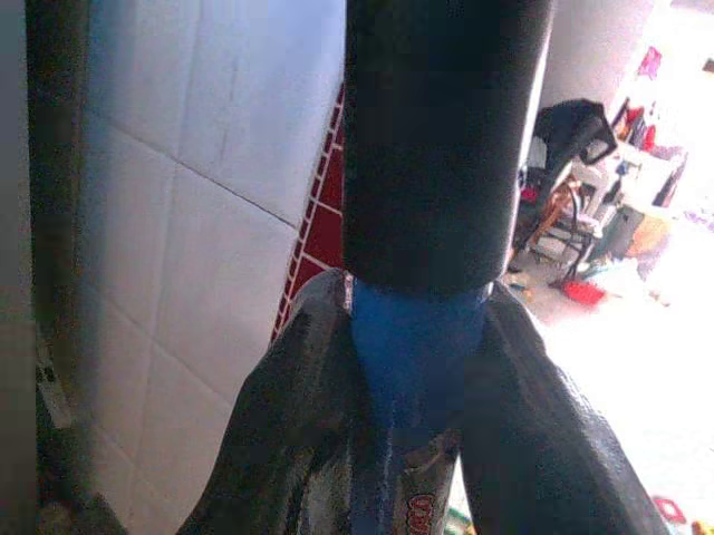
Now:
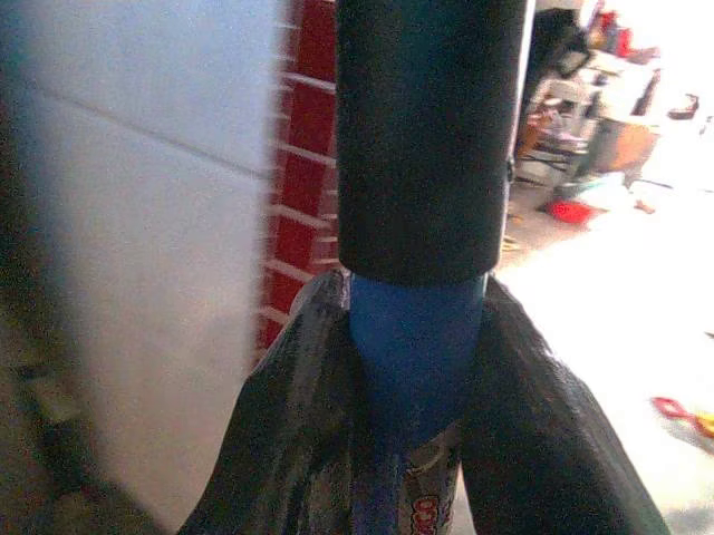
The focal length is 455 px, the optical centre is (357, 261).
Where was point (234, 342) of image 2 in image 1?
[243, 369]
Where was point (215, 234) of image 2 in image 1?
[243, 268]
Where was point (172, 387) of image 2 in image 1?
[177, 405]
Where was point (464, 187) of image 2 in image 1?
on the gripper
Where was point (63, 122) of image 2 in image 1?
[126, 155]
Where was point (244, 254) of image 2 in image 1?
[266, 289]
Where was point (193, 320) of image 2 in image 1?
[208, 344]
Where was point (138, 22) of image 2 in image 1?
[209, 85]
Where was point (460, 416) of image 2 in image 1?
on the gripper
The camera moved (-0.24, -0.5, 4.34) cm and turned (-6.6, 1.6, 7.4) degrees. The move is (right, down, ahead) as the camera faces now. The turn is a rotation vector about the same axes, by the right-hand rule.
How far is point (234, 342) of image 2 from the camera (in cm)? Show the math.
In image 1: (243, 369)
Lens distortion: small
With the camera's turn undone = (243, 369) rotated by (6.6, -1.6, -7.4) degrees = (243, 330)
Parallax in y = 330 - 342 = -12 px
Pixels from centre = 330 - 261 = 69 px
Depth = (focal length · move down - pixels from centre · move ahead) / parallax = (455 · (-0.5) - 69 · 4.34) / (-12) = (-227.5 - 299.46) / (-12) = -526.96 / (-12) = 43.9 cm
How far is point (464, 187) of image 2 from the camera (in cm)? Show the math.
In image 1: it moves with the camera, so can't triangulate
Depth by eye ≈ 5.8 cm
